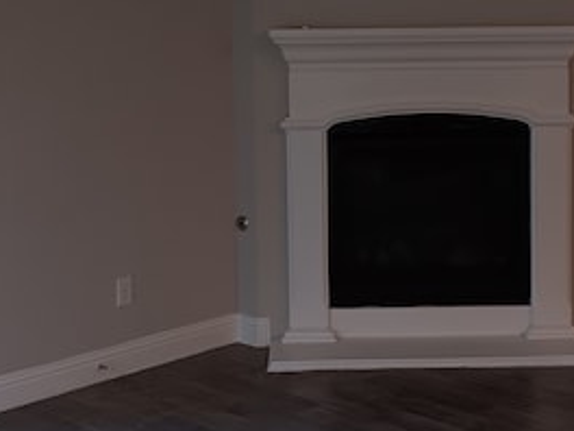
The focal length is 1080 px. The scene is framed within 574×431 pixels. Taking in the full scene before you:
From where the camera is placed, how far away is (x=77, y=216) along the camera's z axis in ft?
14.5

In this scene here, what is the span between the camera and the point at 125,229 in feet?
15.2

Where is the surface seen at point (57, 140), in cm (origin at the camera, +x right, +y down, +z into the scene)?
(-91, -30, 431)

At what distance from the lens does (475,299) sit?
4875mm

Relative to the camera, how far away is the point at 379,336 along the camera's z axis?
488cm

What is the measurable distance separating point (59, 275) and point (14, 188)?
42 cm

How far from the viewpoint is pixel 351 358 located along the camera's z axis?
4.67 meters

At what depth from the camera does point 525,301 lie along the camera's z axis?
4861 millimetres

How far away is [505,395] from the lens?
425 cm

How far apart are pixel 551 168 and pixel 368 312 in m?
1.04

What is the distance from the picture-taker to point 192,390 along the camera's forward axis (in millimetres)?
4447

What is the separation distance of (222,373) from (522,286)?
1396 millimetres

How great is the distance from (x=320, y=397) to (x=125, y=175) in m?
1.24

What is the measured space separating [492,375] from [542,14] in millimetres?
1598

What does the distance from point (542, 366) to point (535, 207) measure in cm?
70

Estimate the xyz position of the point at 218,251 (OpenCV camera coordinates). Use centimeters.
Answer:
(-31, 16, 500)

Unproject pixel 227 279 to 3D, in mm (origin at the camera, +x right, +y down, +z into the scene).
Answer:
(-274, 294, 5047)

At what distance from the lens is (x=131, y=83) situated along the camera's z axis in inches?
179
